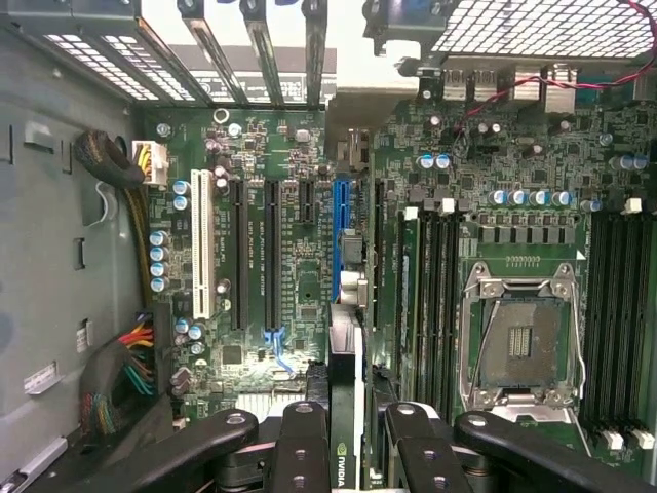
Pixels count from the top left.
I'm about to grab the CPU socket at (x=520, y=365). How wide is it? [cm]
7.9 centimetres
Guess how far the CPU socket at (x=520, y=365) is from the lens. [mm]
258 millimetres
